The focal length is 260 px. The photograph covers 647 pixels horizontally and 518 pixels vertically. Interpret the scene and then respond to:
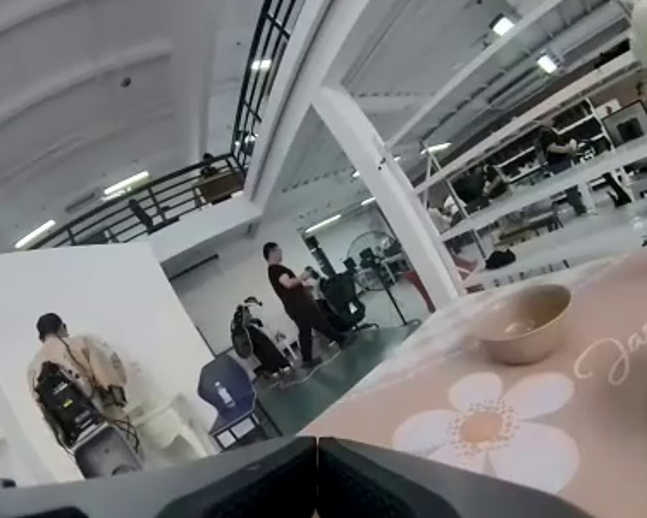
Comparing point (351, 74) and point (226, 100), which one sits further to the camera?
point (226, 100)

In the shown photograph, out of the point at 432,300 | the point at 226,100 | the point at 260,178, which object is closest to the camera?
the point at 432,300

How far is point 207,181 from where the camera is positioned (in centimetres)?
434.6

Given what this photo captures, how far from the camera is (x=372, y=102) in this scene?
3.23 metres

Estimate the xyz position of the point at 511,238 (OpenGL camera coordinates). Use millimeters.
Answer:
(1848, 267, -2283)

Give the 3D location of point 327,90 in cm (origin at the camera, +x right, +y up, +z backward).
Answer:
(3.9, 148.9, -217.0)

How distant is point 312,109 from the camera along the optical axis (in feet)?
8.01

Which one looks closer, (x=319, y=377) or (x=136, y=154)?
(x=319, y=377)

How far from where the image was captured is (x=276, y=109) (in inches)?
102.56

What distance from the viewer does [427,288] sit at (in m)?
2.20

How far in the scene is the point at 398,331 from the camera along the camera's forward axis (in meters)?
2.90

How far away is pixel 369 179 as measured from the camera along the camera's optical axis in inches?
87.45

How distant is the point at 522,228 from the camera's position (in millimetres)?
2233

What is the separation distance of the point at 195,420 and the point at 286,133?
2958mm

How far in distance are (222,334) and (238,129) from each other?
3630mm

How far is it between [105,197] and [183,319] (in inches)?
245.19

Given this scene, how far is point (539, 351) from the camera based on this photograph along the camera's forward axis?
7.86 inches

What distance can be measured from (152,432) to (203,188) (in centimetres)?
390.0

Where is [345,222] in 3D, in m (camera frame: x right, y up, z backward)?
(0.552, 0.941, -6.790)

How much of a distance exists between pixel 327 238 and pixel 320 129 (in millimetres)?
3353

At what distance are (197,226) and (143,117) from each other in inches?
144.61

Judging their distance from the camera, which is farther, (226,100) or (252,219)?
(226,100)

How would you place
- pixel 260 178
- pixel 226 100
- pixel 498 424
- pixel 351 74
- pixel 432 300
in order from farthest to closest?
pixel 226 100 > pixel 260 178 > pixel 351 74 > pixel 432 300 > pixel 498 424
